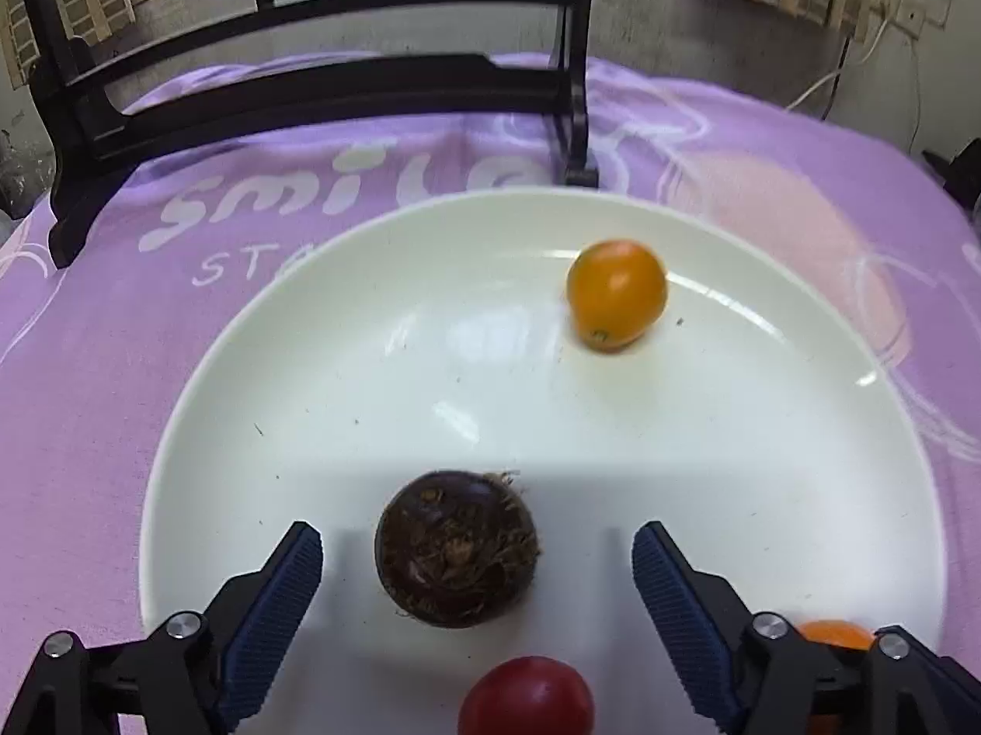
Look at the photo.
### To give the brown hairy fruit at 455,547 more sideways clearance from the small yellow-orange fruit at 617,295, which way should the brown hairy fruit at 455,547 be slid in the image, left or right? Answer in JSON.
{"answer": "left"}

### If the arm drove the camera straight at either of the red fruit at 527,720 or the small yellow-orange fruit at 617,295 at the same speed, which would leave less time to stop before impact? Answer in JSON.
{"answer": "the red fruit"}

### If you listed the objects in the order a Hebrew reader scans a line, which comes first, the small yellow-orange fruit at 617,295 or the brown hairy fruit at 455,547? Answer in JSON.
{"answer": "the small yellow-orange fruit"}

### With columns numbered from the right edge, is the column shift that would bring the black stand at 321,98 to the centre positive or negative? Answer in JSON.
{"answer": "negative"}

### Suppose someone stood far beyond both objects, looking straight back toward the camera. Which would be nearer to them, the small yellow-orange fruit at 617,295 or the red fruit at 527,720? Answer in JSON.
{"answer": "the small yellow-orange fruit"}

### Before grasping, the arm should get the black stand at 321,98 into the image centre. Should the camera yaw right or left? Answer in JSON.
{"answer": "left"}

